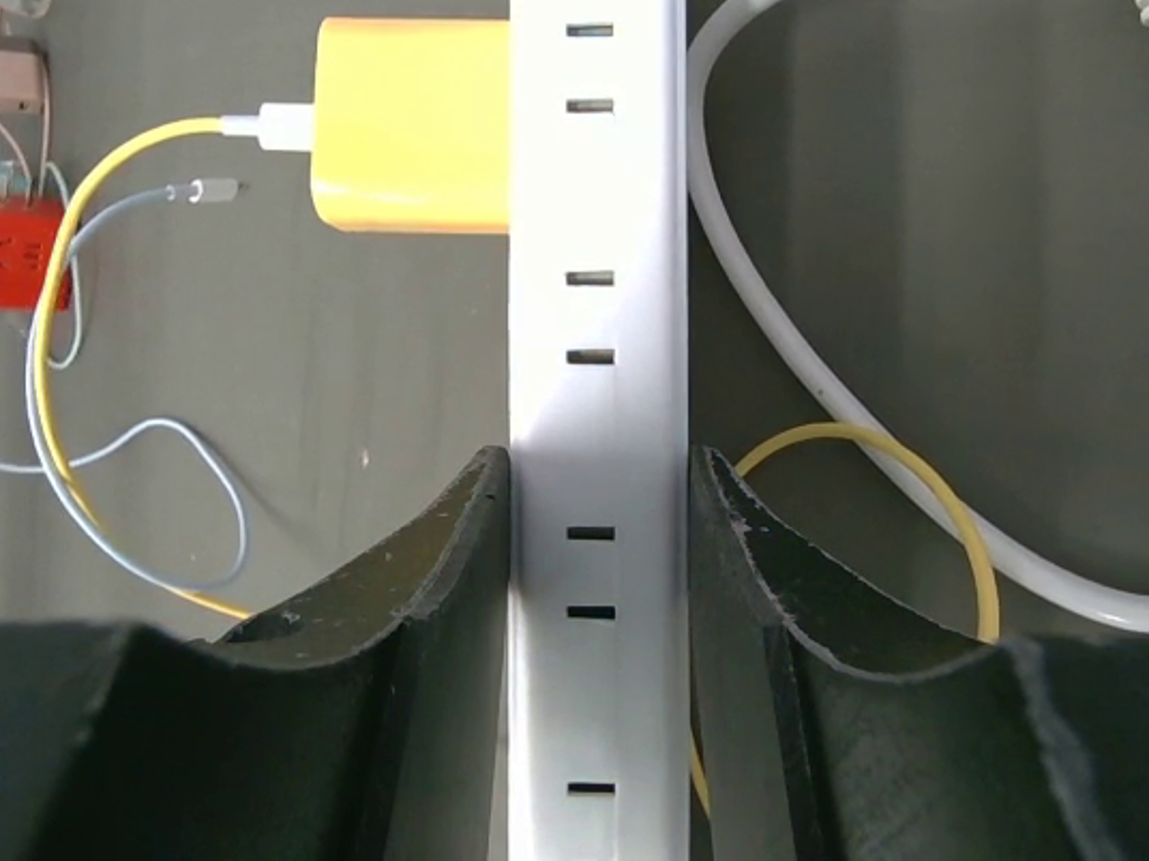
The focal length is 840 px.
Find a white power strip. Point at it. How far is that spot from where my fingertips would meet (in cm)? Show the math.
Where the fingertips would meet: at (604, 468), depth ≈ 14.9 cm
White power strip: at (594, 155), depth ≈ 14.1 cm
Ahead = object depth - fingertip depth = 14.1 - 14.9 = -0.8 cm
Right of the fingertips ≈ -0.1 cm
Down from the fingertips ≈ -5.4 cm
Distance = √(ahead² + right² + down²) = √((-0.8)² + (-0.1)² + (-5.4)²) = 5.5 cm
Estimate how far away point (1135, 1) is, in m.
0.146
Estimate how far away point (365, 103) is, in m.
0.166
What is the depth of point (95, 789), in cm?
3.1
